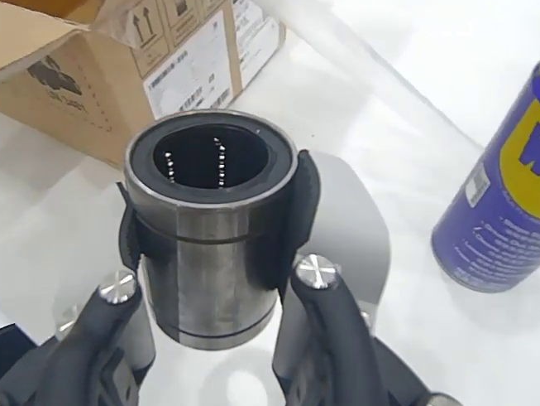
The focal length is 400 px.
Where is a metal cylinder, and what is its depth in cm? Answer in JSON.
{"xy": [230, 244], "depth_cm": 10.0}
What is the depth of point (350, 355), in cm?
6.7
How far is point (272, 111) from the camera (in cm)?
38.5
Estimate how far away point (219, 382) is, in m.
0.257
